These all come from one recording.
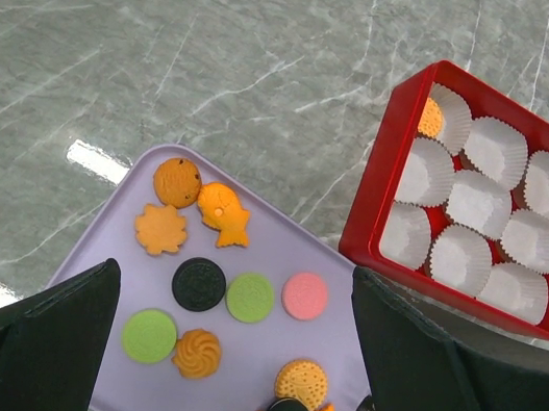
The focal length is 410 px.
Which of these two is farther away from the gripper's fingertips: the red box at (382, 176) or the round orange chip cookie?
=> the red box
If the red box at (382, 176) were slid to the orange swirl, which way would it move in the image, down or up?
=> down
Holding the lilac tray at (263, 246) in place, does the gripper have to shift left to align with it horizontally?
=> no
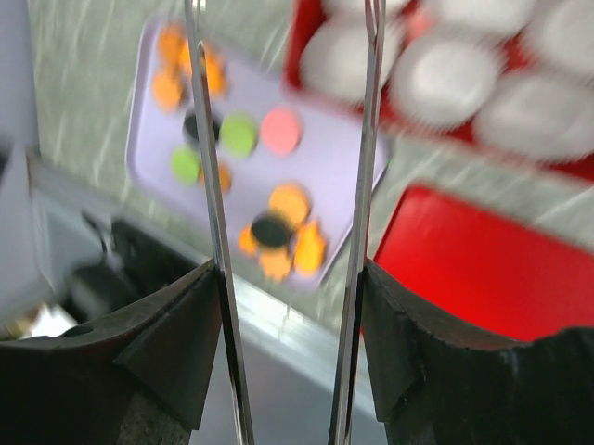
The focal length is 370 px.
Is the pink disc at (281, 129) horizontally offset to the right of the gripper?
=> no
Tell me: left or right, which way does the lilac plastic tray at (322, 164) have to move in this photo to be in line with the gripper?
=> left
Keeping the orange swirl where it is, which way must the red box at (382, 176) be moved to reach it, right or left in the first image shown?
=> left
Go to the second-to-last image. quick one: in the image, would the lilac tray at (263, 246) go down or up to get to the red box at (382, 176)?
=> up
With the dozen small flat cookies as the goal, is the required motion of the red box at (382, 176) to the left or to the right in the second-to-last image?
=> left
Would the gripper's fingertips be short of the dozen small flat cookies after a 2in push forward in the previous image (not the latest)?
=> yes
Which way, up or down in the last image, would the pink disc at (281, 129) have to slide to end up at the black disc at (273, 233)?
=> down
